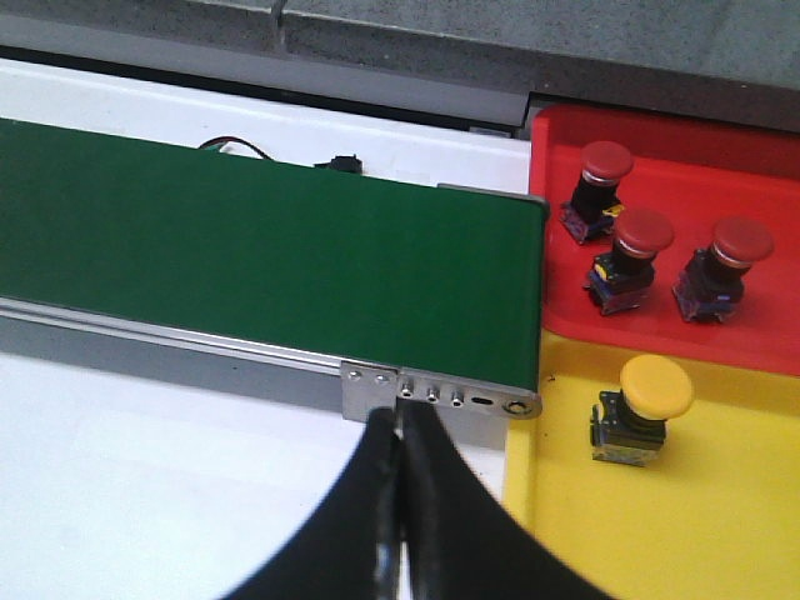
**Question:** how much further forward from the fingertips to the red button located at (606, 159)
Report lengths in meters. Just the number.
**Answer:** 0.351

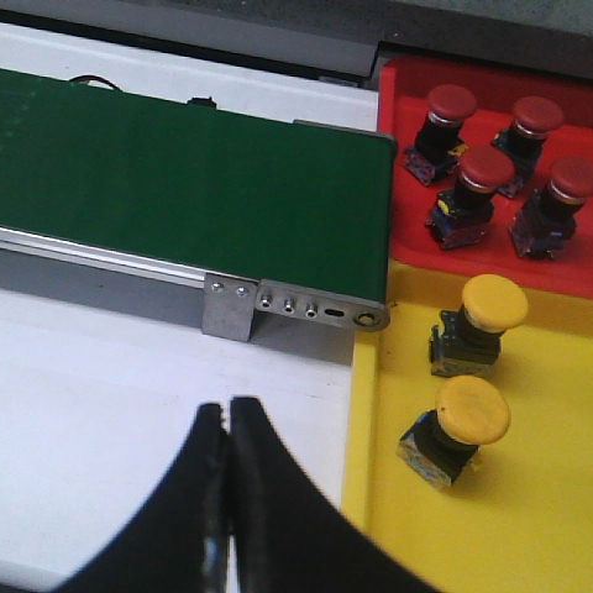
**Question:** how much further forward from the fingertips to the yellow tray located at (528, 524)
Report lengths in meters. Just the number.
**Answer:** 0.191

